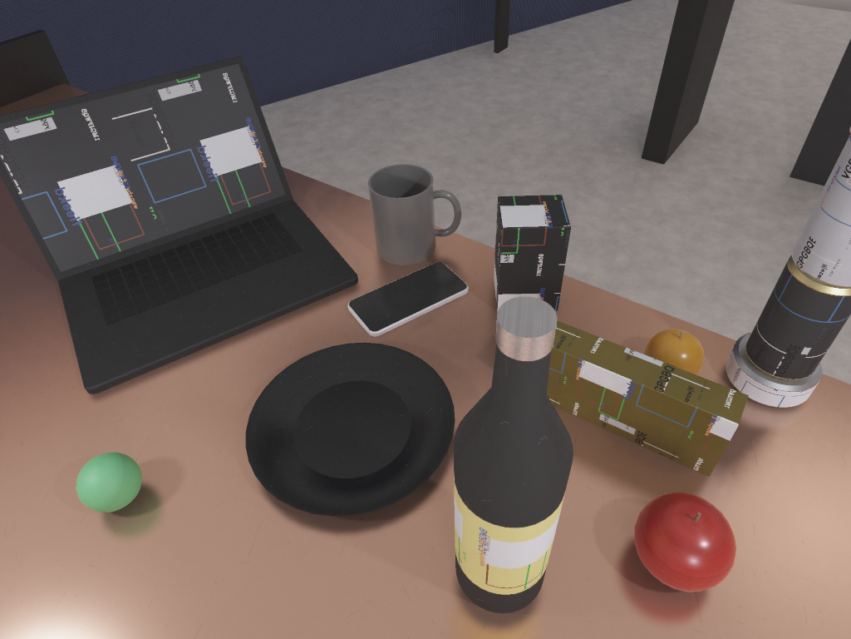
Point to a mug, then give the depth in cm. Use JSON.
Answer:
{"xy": [406, 216], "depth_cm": 74.9}

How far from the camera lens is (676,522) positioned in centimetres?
45.4

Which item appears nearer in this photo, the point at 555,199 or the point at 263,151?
the point at 555,199

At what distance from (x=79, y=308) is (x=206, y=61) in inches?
98.50

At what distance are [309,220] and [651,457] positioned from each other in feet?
1.864

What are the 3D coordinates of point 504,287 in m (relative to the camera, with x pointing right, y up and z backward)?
(0.094, 0.038, -0.700)

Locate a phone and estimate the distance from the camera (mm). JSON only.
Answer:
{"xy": [406, 298], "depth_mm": 743}

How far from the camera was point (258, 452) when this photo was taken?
0.579m

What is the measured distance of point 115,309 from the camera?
745 mm

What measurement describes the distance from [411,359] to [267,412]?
16.6cm

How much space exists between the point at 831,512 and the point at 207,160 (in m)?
0.855

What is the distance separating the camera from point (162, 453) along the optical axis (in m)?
0.601

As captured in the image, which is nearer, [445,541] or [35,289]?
[445,541]

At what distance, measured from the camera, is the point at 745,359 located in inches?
24.12

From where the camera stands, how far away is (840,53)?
3276mm

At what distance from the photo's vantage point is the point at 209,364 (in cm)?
68.7

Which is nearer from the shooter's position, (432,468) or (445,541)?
(445,541)

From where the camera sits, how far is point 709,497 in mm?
541

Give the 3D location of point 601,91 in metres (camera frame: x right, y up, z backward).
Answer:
(0.923, 1.198, -3.062)
